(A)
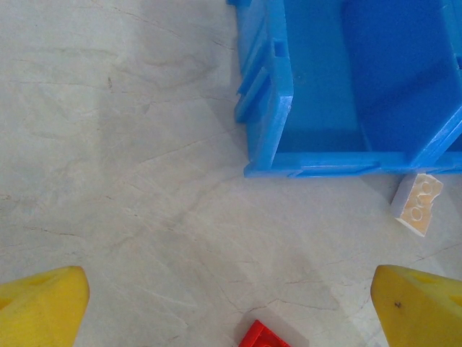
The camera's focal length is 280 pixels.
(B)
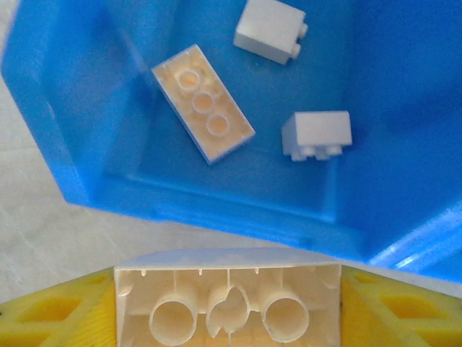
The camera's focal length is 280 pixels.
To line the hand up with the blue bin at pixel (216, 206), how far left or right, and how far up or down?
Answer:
0.5 centimetres left / 0.2 centimetres up.
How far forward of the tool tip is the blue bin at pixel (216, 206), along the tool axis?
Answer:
4.3 centimetres.
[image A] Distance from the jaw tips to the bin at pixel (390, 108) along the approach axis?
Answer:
21.1 centimetres.
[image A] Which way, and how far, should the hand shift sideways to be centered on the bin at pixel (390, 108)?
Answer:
16.2 centimetres right.
